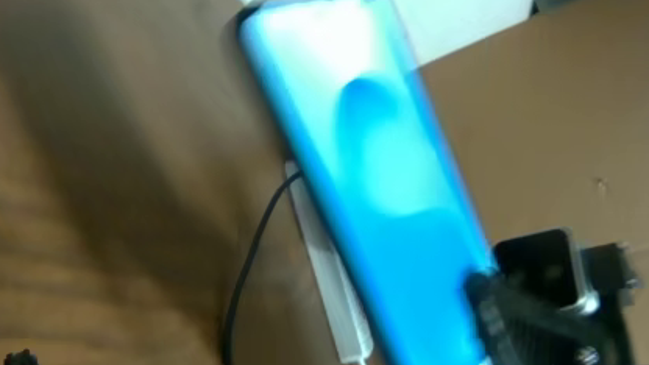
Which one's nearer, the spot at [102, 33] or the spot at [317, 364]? the spot at [102, 33]
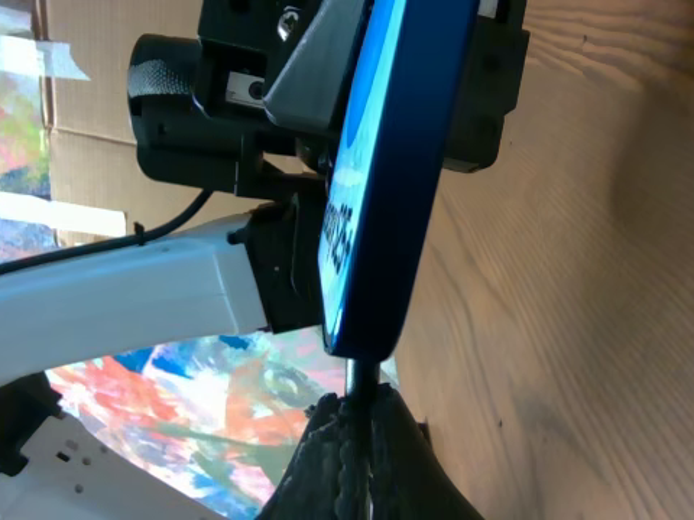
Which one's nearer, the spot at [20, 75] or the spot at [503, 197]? the spot at [503, 197]
